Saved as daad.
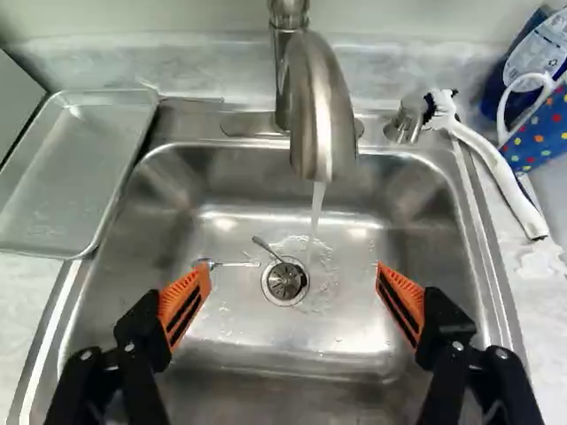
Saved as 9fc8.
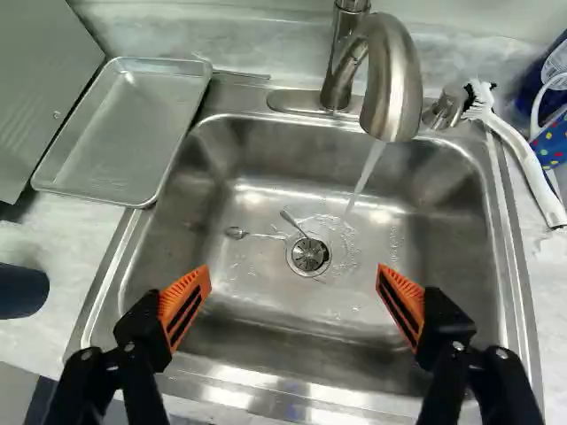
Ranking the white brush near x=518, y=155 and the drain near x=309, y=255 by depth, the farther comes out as the drain.
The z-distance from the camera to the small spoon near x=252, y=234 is 546 mm.
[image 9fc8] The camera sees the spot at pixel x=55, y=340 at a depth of 284 mm.
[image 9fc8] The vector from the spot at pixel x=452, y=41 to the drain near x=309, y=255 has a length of 490 mm.
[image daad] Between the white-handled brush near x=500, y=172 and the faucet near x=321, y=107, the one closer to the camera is the faucet.
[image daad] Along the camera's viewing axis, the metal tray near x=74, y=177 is 349 mm out.
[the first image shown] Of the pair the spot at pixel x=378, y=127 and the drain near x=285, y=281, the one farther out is the drain near x=285, y=281.
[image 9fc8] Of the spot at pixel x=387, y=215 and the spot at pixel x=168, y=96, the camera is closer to the spot at pixel x=168, y=96.
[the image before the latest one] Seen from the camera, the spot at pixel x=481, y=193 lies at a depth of 325 mm.
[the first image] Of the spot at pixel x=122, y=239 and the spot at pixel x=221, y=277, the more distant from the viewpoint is the spot at pixel x=221, y=277.
